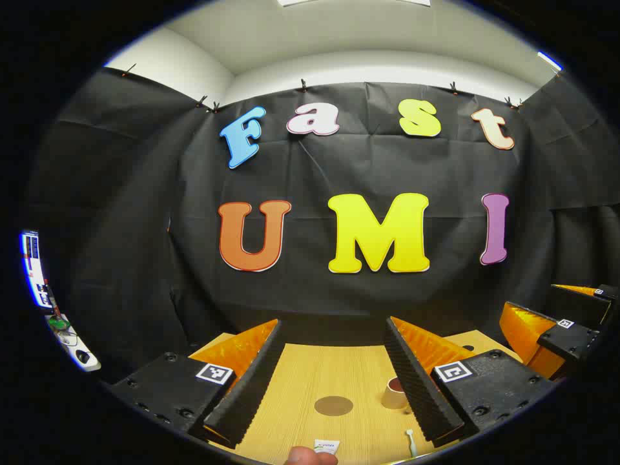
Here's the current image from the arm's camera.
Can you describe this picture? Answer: A fisheye view shows black and orange gripper jaws over a wooden table, with colourful letters reading "Fast UMI" on a black cloth backdrop.
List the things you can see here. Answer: Gripper jaws, wooden table, cup, toothbrush, fingertip, colourful letters, black cloth
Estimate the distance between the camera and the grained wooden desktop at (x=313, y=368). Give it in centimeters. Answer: 47.3 centimetres
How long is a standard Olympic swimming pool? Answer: 50 metres
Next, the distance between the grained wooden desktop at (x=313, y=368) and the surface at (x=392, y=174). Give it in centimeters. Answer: 76.3 centimetres
